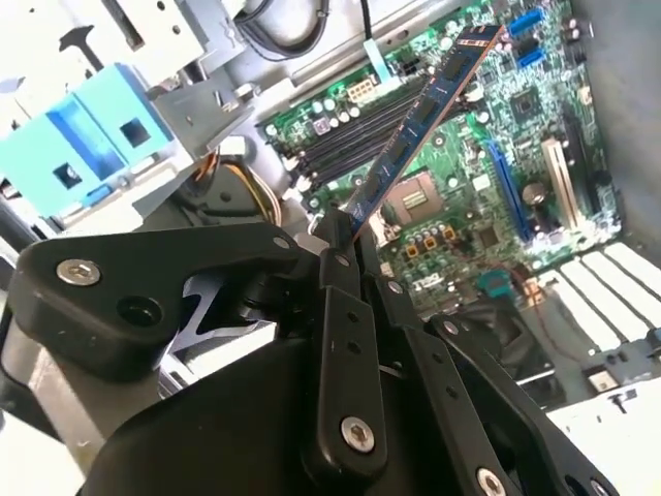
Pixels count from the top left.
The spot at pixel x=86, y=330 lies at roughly 6.3 centimeters from the camera.
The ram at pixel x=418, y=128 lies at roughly 14.1 centimeters from the camera.
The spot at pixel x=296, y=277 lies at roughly 11.1 centimeters from the camera.
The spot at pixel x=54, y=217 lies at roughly 21.6 centimeters from the camera.
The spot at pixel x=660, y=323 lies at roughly 29.5 centimeters from the camera.
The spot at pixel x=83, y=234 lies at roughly 21.9 centimeters from the camera.
